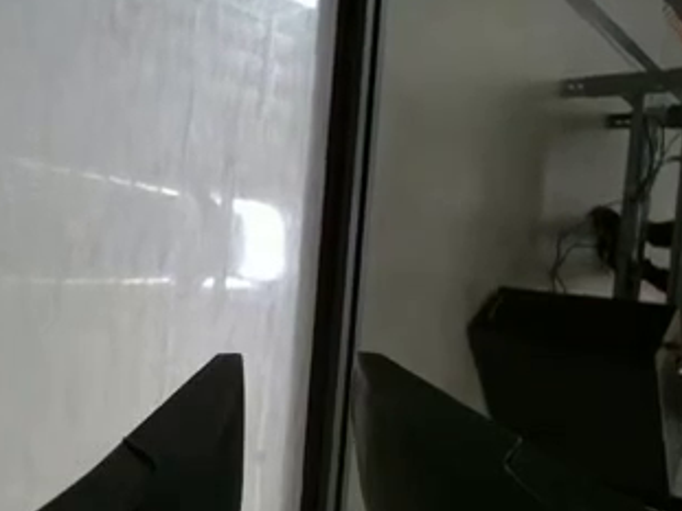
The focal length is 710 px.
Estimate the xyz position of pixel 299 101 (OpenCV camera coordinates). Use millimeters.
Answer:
(-23, -80, 374)

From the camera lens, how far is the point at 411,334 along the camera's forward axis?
2.119 m

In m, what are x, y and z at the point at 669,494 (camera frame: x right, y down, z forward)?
(1.074, 0.791, 2.496)

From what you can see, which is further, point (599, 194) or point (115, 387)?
point (599, 194)

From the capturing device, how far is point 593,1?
10.199ft

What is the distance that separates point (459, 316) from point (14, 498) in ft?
7.064

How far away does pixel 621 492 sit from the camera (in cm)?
250.4

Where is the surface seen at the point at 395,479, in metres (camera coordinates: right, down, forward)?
(0.007, 0.028, 0.090)

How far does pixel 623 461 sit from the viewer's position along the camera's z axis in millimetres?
2415

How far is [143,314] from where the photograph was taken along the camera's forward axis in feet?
0.982

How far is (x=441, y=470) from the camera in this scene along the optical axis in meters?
0.078

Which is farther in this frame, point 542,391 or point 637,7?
point 637,7

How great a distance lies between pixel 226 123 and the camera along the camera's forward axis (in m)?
0.333

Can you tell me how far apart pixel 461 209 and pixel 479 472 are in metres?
2.277

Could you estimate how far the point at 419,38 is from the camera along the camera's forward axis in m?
2.069

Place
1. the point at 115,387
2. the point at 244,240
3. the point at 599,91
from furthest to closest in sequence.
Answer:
the point at 599,91 > the point at 244,240 > the point at 115,387

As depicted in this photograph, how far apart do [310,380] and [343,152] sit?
0.417 feet

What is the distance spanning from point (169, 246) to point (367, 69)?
0.159 meters

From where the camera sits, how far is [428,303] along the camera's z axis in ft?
7.183

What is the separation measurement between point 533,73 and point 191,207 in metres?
2.564

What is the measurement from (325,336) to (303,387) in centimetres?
3.0

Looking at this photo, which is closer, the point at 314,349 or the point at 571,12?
the point at 314,349

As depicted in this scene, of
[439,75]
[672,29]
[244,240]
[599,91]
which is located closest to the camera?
[244,240]
